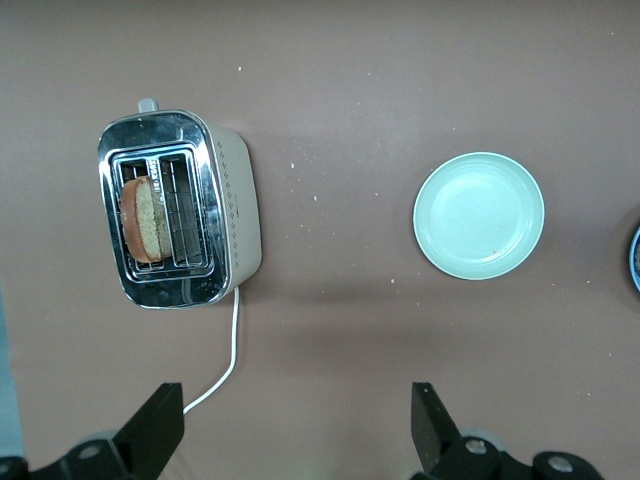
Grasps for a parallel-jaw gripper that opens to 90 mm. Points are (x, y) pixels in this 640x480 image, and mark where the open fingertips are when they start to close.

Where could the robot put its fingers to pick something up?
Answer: [[456, 281], [471, 229]]

